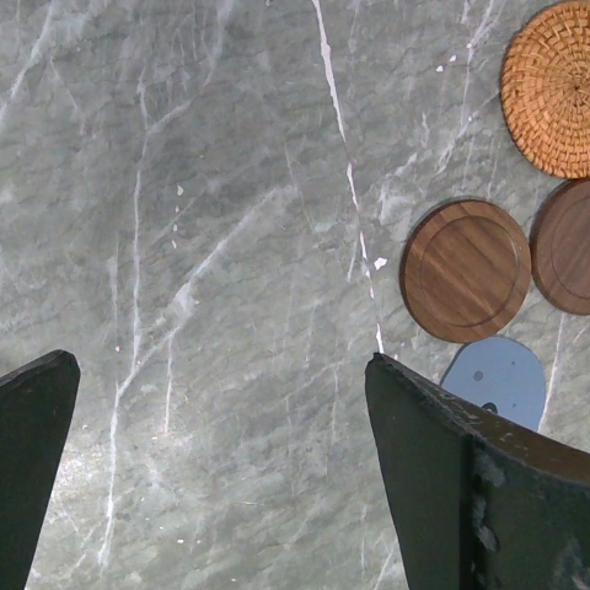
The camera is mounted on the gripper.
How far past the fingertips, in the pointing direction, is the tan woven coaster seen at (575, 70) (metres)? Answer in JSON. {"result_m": 0.24}
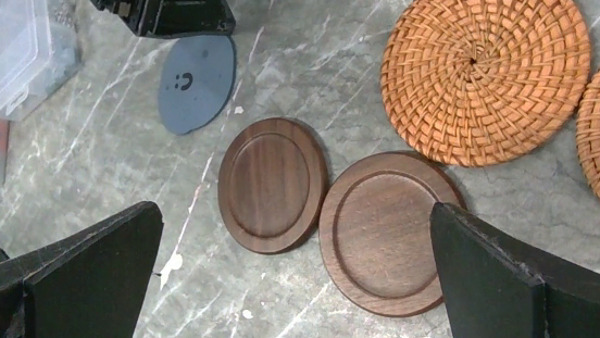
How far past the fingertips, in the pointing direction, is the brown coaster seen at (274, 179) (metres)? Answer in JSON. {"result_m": 0.10}
